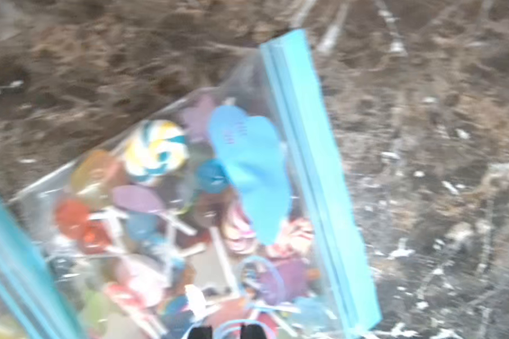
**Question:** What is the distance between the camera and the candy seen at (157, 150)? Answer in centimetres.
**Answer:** 15.6 centimetres

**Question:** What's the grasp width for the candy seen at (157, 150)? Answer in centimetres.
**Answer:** 2.8 centimetres

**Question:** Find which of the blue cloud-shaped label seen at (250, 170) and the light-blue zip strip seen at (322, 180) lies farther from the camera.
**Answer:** the light-blue zip strip

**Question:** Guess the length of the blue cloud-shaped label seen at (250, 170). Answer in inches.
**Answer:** 2.3 inches

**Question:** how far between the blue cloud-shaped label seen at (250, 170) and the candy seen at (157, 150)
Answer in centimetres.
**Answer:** 4.0 centimetres

